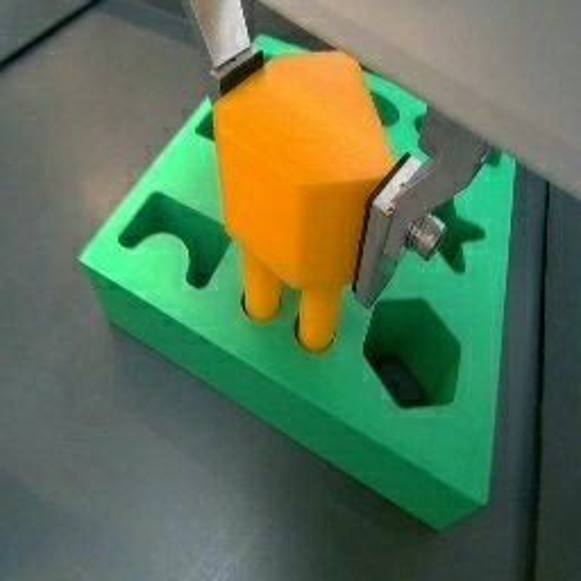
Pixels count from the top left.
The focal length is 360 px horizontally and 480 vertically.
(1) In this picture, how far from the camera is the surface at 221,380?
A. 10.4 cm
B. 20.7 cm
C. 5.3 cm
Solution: B
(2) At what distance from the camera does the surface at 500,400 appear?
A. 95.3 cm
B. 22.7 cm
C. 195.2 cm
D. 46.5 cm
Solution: B
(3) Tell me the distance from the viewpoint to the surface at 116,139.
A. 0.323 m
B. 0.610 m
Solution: A
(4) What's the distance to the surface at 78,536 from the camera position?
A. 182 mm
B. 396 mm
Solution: A
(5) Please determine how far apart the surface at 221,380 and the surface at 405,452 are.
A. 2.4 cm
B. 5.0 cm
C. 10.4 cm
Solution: C
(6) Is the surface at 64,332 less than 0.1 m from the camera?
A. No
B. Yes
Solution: A
